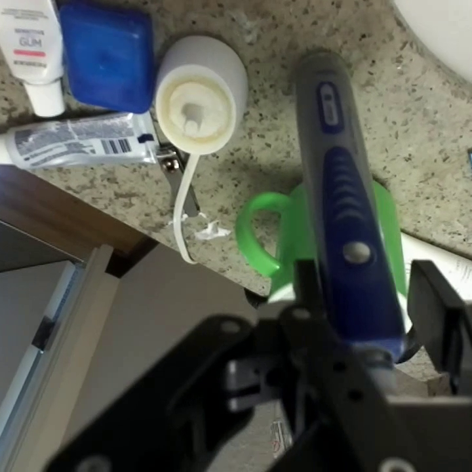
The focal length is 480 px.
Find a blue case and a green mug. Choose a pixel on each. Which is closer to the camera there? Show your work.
Blue case: at (109, 58), depth ≈ 22.9 cm
Green mug: at (295, 233), depth ≈ 26.1 cm
Compare the depths: 22.9 < 26.1
Closer to the camera: blue case
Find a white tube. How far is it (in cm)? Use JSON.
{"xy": [459, 273], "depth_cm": 33.2}
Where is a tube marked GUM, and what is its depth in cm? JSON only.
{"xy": [27, 46], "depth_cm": 23.2}
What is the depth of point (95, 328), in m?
1.743
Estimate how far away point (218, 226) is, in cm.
34.2
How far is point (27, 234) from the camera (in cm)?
190.7
